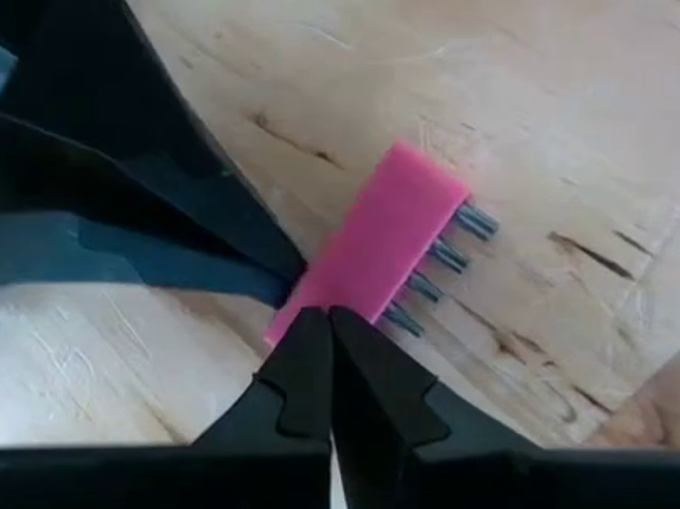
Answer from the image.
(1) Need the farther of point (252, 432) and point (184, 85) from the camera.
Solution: point (184, 85)
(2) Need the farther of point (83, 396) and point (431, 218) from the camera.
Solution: point (83, 396)
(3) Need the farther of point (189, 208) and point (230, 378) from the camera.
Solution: point (230, 378)
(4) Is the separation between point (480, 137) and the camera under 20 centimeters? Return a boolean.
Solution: true
